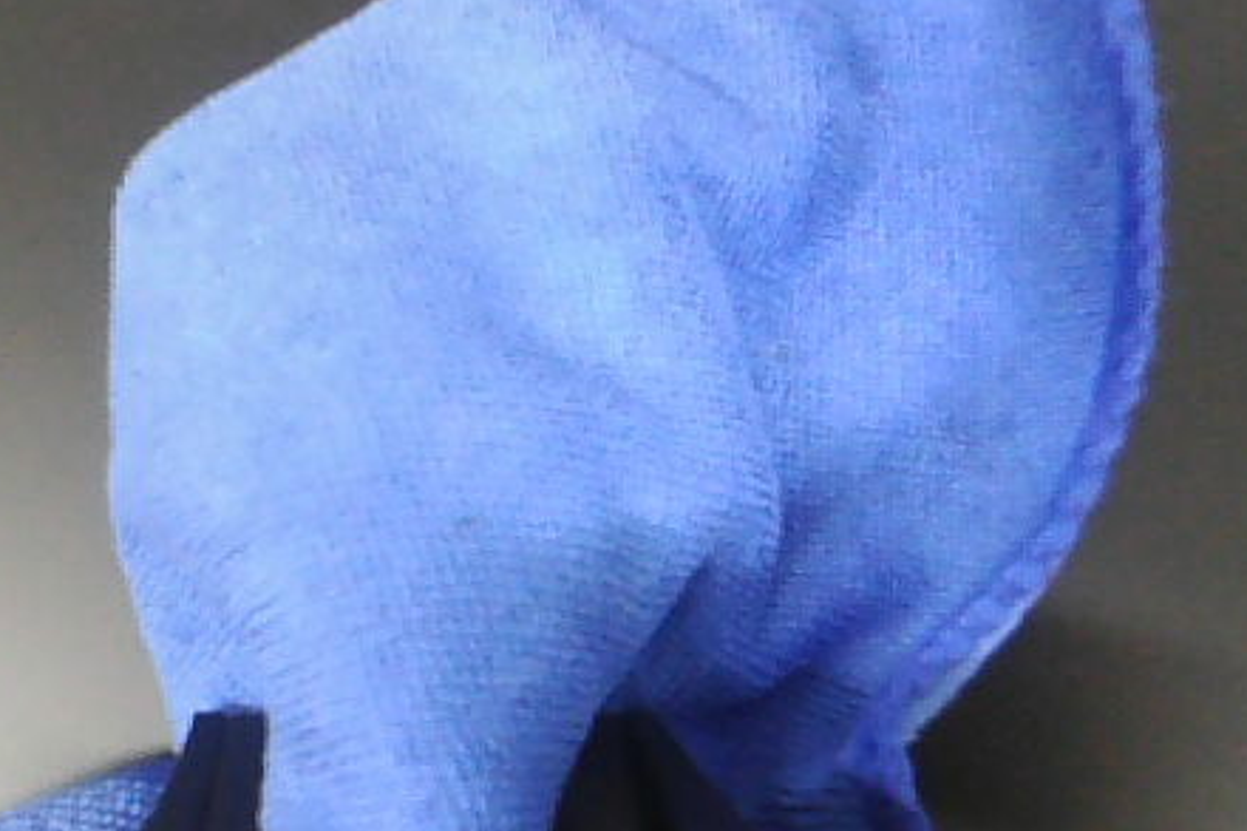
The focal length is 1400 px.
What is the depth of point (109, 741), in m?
0.152
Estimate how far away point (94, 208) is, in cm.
15.8
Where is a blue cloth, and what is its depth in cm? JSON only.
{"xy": [641, 321], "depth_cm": 11.4}
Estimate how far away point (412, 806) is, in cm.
9.1
